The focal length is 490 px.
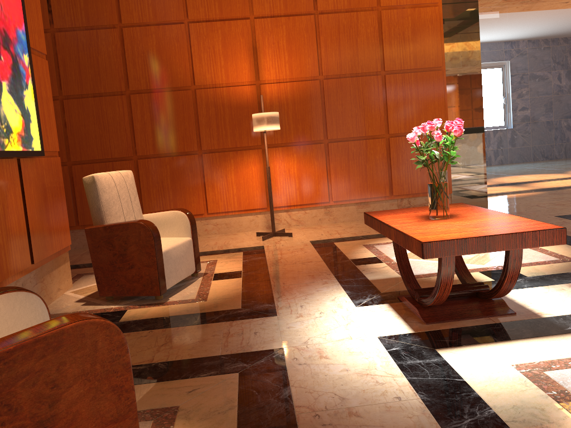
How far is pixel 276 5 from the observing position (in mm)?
6109

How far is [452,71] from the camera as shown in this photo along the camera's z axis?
640 cm

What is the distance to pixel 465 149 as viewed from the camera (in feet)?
21.3

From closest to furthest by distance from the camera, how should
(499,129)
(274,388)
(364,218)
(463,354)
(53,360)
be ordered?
(53,360) < (274,388) < (463,354) < (364,218) < (499,129)

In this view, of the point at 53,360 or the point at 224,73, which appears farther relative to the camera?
the point at 224,73

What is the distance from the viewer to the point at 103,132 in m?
6.08

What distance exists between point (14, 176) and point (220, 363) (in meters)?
1.99

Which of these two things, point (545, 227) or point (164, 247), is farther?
point (164, 247)

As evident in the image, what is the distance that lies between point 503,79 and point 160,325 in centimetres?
1382

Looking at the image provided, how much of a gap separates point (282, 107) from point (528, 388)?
4754 mm

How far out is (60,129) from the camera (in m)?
6.03

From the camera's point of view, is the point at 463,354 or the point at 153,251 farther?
the point at 153,251

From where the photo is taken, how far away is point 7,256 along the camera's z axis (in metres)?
3.13

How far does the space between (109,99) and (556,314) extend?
527 cm

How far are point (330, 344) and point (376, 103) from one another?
14.2ft

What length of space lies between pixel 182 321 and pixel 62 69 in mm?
4203

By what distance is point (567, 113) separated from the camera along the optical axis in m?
14.3

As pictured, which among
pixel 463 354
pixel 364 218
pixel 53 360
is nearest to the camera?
pixel 53 360

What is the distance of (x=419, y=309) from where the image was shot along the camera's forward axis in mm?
2852

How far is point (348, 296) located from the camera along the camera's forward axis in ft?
11.0

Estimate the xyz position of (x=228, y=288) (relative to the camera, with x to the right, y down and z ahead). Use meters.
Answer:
(-0.44, 0.72, 3.80)

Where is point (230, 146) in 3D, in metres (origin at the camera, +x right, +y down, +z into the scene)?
(-0.70, -0.60, 6.21)

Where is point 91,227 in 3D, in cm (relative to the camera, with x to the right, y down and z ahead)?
(-144, 25, 367)
